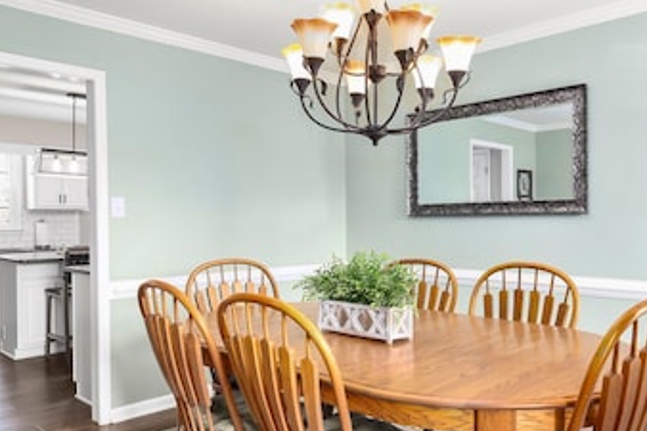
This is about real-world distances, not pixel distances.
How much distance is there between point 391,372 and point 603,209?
6.97 feet

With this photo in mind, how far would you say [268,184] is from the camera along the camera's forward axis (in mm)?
4094

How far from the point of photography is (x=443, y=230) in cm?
391

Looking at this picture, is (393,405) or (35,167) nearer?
(393,405)

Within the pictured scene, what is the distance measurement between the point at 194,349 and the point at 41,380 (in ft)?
10.1

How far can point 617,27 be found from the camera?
3.02 meters

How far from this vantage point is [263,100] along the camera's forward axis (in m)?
4.08

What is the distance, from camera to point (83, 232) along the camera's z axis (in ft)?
22.6

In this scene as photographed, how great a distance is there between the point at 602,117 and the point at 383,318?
2.04m

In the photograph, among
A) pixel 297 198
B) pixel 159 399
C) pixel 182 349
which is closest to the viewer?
pixel 182 349

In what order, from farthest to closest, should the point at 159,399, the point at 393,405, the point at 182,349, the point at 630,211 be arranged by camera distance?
1. the point at 159,399
2. the point at 630,211
3. the point at 182,349
4. the point at 393,405

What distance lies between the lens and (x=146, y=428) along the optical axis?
10.5ft

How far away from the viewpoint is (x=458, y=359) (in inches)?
66.1

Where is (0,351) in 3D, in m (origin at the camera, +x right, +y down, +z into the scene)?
(-2.80, 1.19, 5.17)

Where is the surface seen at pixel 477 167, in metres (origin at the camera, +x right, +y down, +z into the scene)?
(1.03, -0.32, 3.69)

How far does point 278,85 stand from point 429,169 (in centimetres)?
126

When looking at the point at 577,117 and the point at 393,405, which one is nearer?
the point at 393,405

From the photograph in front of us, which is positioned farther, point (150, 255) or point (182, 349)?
point (150, 255)

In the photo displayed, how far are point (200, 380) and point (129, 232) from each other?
183 cm

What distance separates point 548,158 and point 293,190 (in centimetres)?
182

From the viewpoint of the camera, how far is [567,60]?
3.24 m

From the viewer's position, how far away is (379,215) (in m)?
4.35

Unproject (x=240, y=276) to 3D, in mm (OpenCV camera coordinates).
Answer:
(-546, 412, 3850)
